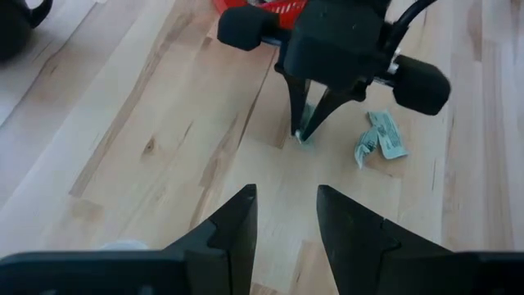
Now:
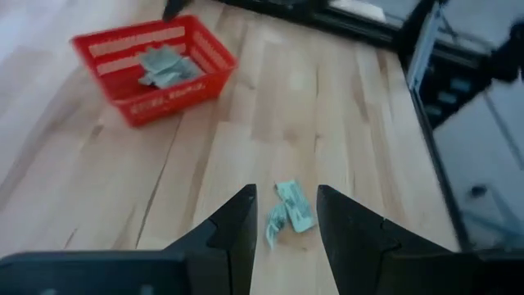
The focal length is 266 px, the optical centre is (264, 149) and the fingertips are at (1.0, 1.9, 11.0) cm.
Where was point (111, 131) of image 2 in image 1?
[218, 43]
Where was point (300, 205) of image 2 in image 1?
[391, 134]
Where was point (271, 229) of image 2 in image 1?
[361, 150]
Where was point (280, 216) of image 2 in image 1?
[371, 141]
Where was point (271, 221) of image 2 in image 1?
[361, 144]
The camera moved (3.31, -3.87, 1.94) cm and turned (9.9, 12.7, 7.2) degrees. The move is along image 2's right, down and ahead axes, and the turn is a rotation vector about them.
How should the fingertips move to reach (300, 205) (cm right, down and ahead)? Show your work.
Match in image 1: (391, 134)
Lens distortion: small
Corrected for the turn = (391, 134) rotated by (-9.9, -12.7, -7.2) degrees = (325, 168)
Parallax in y = 168 − 205 = -37 px
Pixels from centre = 168 − 149 = 19 px
Depth = (focal length × move down − pixels from centre × move ahead) ÷ parallax = (266 × (-3.87) − 19 × 1.94) ÷ (-37) = (-1029.42 − 36.86) ÷ (-37) = -1066.28 ÷ (-37) = 28.8 cm
Right of the camera = (x − centre x) × depth ÷ focal length = (300 − 264) × 28.8 ÷ 266 = 3.9 cm
Down from the camera = (y − centre y) × depth ÷ focal length = (205 − 149) × 28.8 ÷ 266 = 6.1 cm
Offset = (right, down, depth) − fingertips = (3.9, 6.1, 28.8) − (1.0, 1.9, 11.0) = (2.9, 4.2, 17.8) cm
Between the fingers? no
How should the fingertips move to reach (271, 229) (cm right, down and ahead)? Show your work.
Match in image 1: (361, 150)
Lens distortion: small
Corrected for the turn = (361, 150) rotated by (-9.9, -12.7, -7.2) degrees = (301, 187)
Parallax in y = 187 − 229 = -42 px
Pixels from centre = 187 − 149 = 38 px
Depth = (focal length × move down − pixels from centre × move ahead) ÷ parallax = (266 × (-3.87) − 38 × 1.94) ÷ (-42) = (-1029.42 − 73.72) ÷ (-42) = -1103.14 ÷ (-42) = 26.3 cm
Right of the camera = (x − centre x) × depth ÷ focal length = (271 − 264) × 26.3 ÷ 266 = 0.7 cm
Down from the camera = (y − centre y) × depth ÷ focal length = (229 − 149) × 26.3 ÷ 266 = 7.9 cm
Offset = (right, down, depth) − fingertips = (0.7, 7.9, 26.3) − (1.0, 1.9, 11.0) = (-0.3, 6.0, 15.3) cm
Between the fingers? no
